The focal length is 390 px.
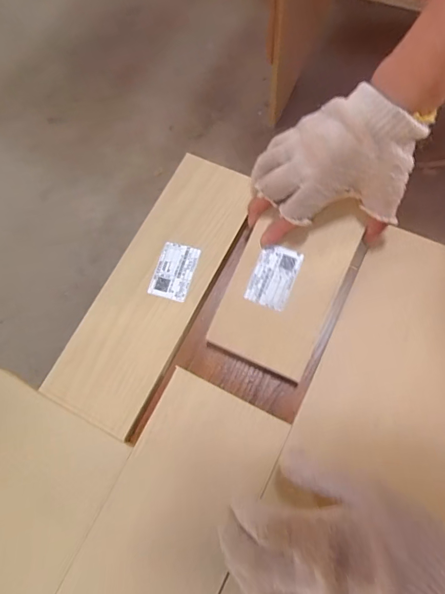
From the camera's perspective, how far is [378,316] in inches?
14.95

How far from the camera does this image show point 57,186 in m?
1.167

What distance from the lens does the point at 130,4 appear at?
1295mm

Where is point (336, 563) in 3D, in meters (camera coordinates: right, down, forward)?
(0.069, 0.160, 0.235)

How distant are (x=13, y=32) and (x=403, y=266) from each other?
1495 millimetres

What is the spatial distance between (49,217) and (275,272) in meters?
0.995

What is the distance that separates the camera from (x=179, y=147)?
45.48 inches

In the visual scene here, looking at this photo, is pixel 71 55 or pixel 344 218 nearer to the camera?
pixel 344 218

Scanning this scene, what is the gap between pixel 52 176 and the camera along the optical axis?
117.0 cm

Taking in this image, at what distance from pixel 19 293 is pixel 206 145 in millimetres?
690

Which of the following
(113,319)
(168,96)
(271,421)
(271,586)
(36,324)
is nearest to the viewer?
(271,586)

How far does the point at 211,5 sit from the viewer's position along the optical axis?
1.291 meters

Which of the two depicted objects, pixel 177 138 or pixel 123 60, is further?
pixel 123 60

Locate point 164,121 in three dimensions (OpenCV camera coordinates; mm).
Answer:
(-173, -520, 1161)

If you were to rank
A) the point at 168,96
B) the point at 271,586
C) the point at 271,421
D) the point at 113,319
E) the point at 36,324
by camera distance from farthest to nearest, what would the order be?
the point at 168,96
the point at 36,324
the point at 113,319
the point at 271,421
the point at 271,586

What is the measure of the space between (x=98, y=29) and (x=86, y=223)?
67.7cm

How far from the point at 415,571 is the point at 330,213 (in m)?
0.280

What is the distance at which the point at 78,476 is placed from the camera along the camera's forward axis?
13.96 inches

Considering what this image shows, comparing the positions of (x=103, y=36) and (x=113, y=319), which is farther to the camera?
(x=103, y=36)

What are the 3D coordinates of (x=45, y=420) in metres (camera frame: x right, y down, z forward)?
(-0.169, 0.118, 0.374)

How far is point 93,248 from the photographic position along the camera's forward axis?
112.8cm

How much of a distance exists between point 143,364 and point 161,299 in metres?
0.066

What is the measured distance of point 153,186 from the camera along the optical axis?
1121mm
